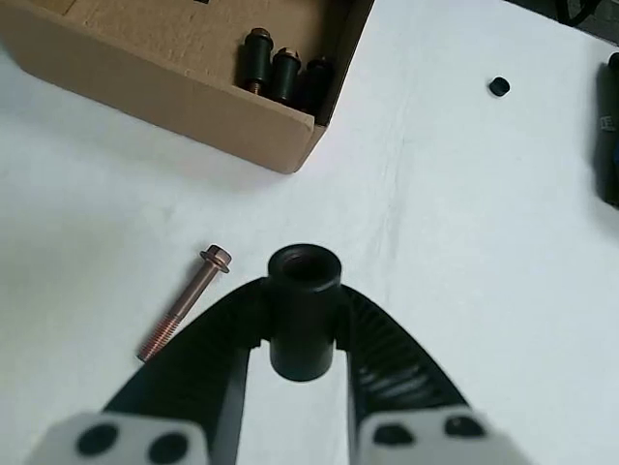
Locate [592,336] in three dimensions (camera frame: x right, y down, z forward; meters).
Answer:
(0.198, 0.075, 0.315)

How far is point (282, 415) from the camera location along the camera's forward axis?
0.246 meters

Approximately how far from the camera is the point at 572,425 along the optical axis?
28.8 cm

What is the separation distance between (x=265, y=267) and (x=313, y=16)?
0.208 meters

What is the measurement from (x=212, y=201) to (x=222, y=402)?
0.206 metres

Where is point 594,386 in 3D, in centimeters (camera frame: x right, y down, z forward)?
(19.1, 10.6, 30.2)

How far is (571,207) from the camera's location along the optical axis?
1.149 feet

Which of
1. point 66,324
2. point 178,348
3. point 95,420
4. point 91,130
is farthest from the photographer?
point 91,130

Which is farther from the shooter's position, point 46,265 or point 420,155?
point 420,155

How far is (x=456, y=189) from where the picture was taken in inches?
12.92

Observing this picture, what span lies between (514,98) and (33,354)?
1.286 ft

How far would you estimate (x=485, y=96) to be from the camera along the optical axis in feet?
1.205

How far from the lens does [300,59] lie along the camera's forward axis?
0.328 meters

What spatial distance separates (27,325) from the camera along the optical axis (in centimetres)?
23.0

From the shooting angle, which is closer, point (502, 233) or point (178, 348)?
point (178, 348)

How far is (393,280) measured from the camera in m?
0.291

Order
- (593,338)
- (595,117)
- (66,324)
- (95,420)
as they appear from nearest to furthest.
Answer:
(95,420) → (66,324) → (593,338) → (595,117)

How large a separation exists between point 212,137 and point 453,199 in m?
0.178

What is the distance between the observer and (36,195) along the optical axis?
252 millimetres

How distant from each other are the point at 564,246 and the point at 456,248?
0.094 metres

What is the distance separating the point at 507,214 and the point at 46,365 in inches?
12.37

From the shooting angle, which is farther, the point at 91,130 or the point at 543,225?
the point at 543,225

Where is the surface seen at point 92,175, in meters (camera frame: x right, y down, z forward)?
(-0.136, -0.034, 0.264)
